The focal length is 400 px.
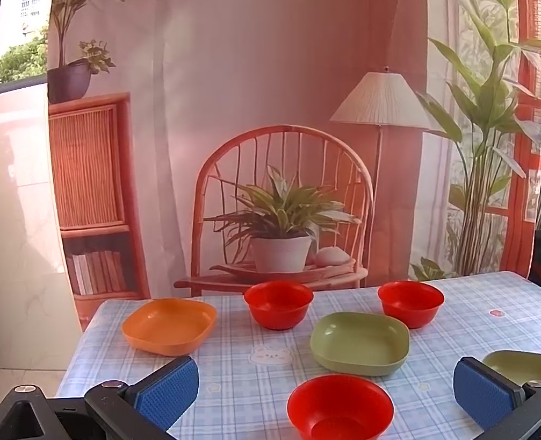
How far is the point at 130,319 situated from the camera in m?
0.63

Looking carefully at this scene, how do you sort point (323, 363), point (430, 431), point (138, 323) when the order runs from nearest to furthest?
point (430, 431)
point (323, 363)
point (138, 323)

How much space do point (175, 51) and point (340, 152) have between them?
418 millimetres

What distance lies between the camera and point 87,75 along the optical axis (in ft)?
2.50

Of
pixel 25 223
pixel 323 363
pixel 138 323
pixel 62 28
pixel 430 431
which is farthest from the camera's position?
pixel 25 223

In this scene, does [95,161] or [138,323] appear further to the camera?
[95,161]

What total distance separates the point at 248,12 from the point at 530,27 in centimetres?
72.3

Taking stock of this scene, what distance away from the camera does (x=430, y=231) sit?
0.95 meters

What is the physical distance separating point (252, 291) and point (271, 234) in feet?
0.78

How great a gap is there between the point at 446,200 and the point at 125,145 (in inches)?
30.05

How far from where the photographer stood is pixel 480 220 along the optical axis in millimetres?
947

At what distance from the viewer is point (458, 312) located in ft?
2.19

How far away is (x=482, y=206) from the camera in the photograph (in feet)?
3.07

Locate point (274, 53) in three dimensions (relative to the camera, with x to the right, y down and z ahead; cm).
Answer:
(0.1, -35.0, 79.4)

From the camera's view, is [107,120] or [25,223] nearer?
[107,120]

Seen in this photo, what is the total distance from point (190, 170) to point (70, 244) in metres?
0.34

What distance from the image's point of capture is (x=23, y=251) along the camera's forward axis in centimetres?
116.6

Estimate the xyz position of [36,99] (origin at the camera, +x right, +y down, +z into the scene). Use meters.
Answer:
(-0.724, -0.381, 1.041)

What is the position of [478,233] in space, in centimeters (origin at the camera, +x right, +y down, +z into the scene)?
(54.5, 2.7, 95.8)

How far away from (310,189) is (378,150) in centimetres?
17.6

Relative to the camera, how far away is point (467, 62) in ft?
2.72

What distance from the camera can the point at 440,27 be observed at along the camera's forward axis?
0.80m

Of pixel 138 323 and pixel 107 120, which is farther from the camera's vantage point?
pixel 107 120
